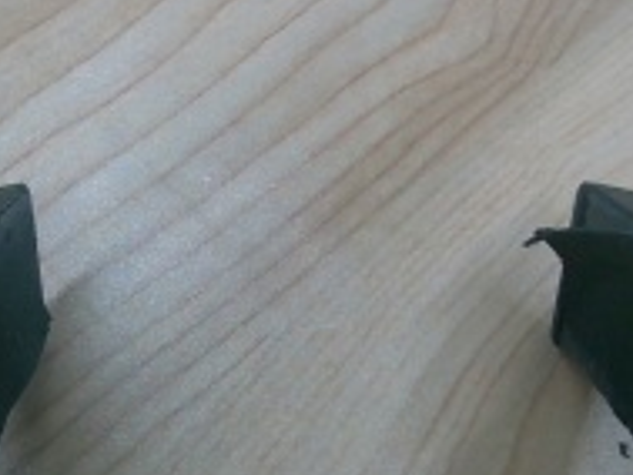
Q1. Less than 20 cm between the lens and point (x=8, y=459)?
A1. Yes

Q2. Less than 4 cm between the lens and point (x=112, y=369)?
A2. No

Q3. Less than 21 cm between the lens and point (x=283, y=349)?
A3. Yes

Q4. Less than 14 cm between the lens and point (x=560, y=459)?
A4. Yes

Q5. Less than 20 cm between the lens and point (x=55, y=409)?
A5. Yes

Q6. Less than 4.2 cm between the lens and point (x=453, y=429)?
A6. No

